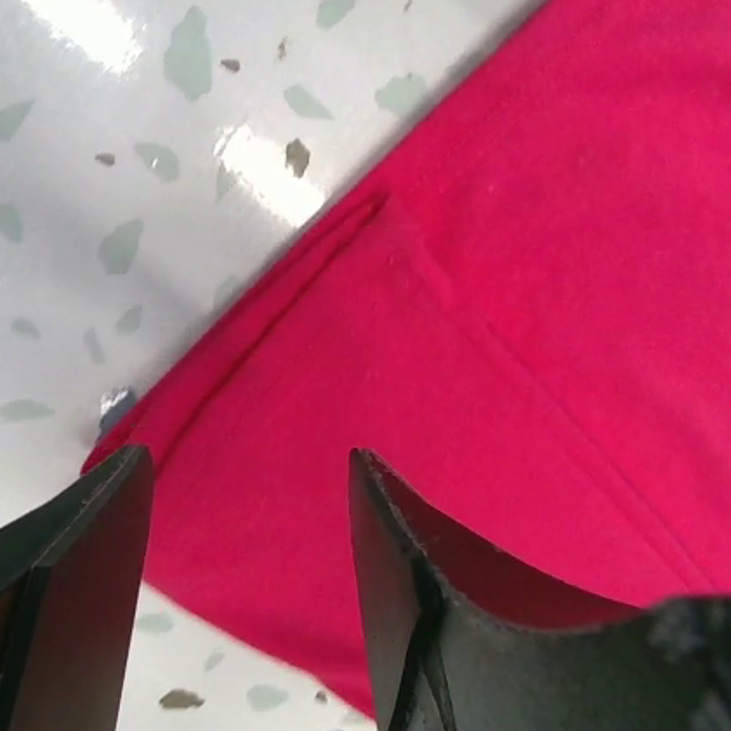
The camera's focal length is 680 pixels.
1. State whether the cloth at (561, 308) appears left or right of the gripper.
right
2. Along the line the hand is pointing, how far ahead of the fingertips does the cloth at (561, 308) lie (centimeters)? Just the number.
7.7
